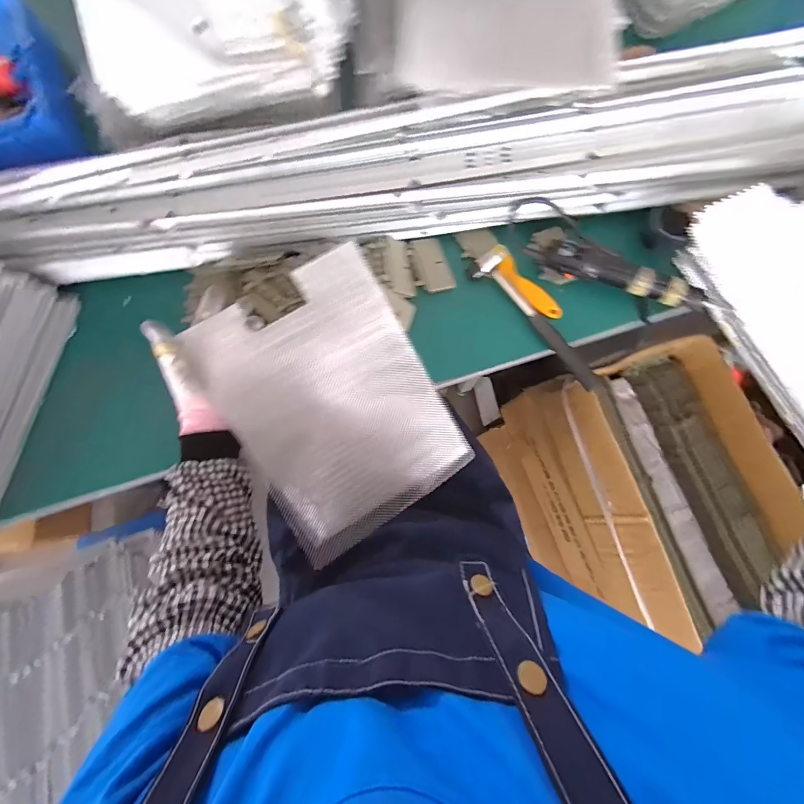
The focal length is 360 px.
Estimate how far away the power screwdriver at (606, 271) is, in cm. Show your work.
Edges: (527, 244), (703, 296)
Real size across the view ≈ 25.7 cm
Apparent size = √((703 − 527)² + (296 − 244)²) = 184 px
Distance from the camera = focal length × real size ÷ apparent size = 360 × 25.7 ÷ 184 = 50.3 cm
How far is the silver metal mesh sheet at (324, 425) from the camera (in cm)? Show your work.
Edges: (235, 303), (365, 538)
Real size across the view ≈ 34.5 cm
Apparent size = √((365 − 235)² + (538 − 303)²) = 269 px
Distance from the camera = focal length × real size ÷ apparent size = 360 × 34.5 ÷ 269 = 46.2 cm
